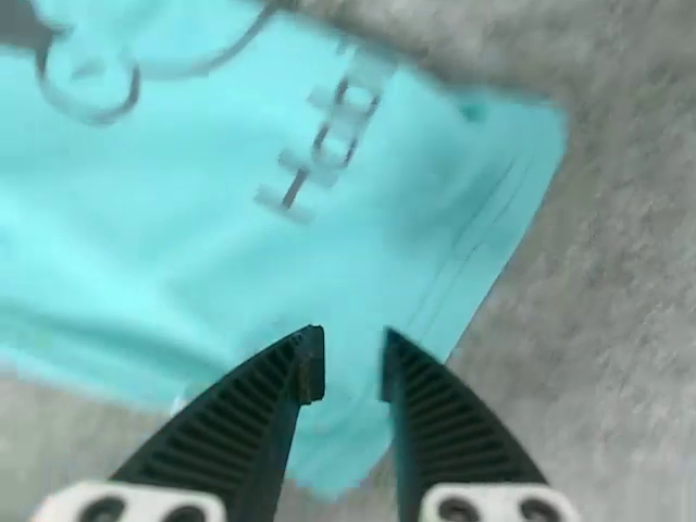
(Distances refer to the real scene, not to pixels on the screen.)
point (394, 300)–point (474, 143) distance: 6.2 centimetres.
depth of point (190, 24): 14.6 centimetres.
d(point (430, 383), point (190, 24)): 12.3 centimetres.
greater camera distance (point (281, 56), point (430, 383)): Point (281, 56).
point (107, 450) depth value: 20.9 centimetres.
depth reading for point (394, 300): 18.0 centimetres.
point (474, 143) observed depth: 16.0 centimetres.
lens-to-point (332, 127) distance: 15.8 centimetres.
